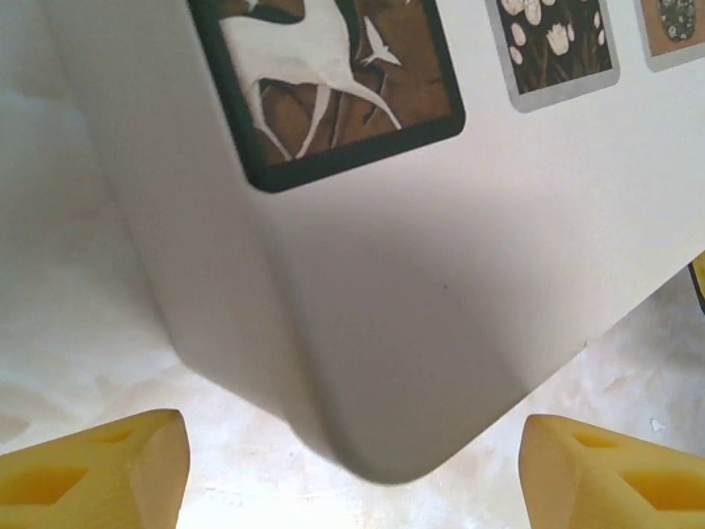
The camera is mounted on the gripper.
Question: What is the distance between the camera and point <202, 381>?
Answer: Roughly 0.143 meters.

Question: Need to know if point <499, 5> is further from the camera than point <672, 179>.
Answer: no

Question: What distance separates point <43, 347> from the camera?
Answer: That's 0.122 meters.

